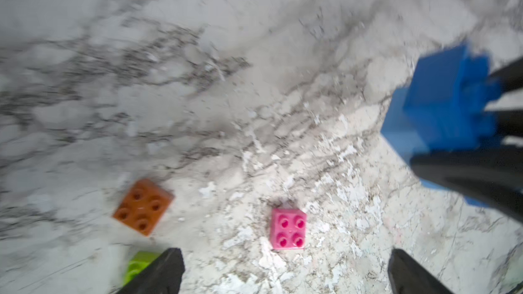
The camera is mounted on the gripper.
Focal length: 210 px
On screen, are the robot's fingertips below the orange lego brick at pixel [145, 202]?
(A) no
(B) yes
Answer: B
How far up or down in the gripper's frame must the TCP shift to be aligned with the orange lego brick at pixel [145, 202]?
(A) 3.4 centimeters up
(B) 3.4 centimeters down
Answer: B
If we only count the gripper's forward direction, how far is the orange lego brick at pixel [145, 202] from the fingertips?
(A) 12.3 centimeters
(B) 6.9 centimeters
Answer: B
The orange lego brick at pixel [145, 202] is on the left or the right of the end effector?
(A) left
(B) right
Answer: A
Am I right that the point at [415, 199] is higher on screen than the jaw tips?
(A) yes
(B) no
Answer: A
